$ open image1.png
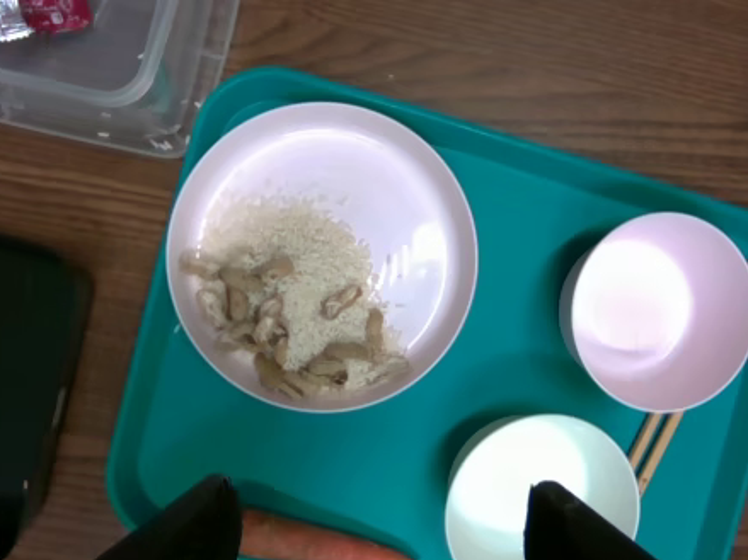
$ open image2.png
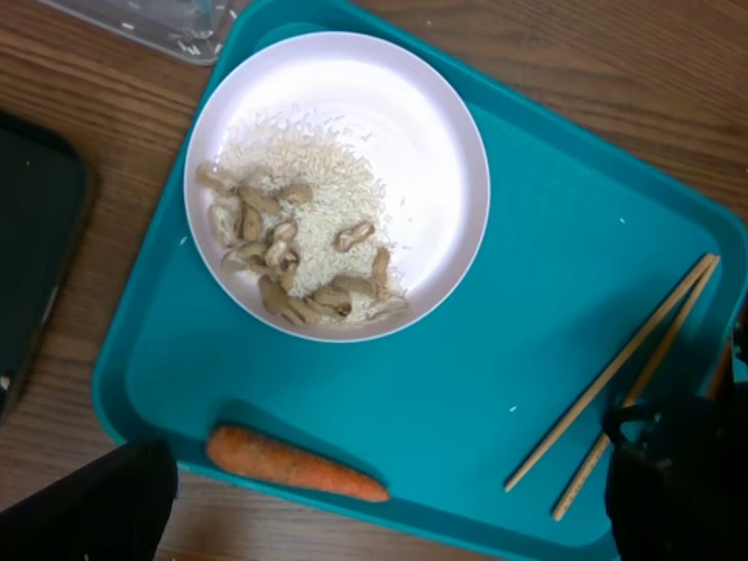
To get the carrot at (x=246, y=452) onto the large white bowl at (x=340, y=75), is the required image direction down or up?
Up.

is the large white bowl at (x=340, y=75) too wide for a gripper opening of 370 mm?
No.

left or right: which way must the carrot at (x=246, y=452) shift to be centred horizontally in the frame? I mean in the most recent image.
Right.

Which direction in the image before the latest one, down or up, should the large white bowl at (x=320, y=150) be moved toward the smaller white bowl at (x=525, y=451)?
Down.

